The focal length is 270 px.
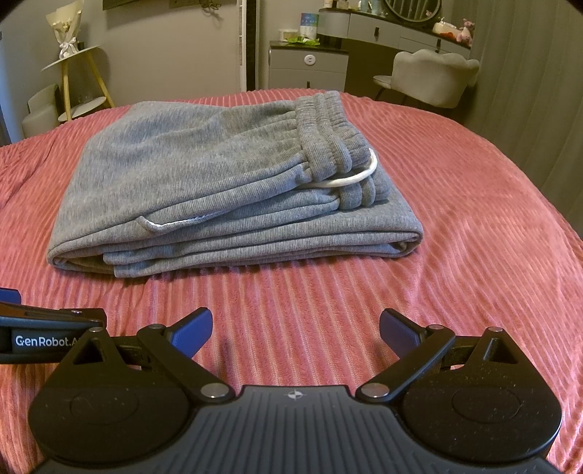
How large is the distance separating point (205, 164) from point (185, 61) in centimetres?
192.0

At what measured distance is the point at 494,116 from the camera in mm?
1113

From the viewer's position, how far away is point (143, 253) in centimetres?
18.3

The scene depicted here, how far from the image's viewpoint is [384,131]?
436 millimetres

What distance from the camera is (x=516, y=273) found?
0.236 metres

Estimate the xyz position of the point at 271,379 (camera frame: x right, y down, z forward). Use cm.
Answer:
(-1.9, 8.3, 15.7)

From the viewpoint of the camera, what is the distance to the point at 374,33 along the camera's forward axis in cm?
112.5

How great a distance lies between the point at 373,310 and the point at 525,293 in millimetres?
192

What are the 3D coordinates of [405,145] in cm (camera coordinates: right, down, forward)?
(17.3, -17.2, 40.6)

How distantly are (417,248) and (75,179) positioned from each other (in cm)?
34.9

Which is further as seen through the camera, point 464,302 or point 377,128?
point 377,128

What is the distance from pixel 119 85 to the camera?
4.700 ft

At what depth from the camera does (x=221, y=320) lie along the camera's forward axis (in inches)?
7.12

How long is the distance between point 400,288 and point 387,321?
97 millimetres

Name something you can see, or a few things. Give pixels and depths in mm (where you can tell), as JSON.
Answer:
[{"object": "pale chair", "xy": [434, 77], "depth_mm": 1095}, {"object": "grey dresser", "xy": [310, 66], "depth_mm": 1271}, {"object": "gold-legged side table", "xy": [78, 84]}, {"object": "pink ribbed bedspread", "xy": [474, 237], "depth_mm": 266}]

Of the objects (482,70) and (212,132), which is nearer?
(212,132)

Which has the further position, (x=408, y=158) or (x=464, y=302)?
(x=408, y=158)

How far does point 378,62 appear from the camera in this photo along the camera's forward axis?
4.218ft
